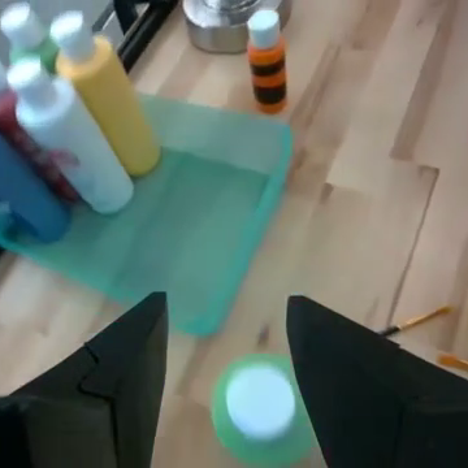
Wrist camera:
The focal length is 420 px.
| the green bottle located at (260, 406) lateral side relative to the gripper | right |
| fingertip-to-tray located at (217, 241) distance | 0.27 metres |
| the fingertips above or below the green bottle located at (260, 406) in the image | above |
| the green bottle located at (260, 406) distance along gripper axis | 0.03 metres |
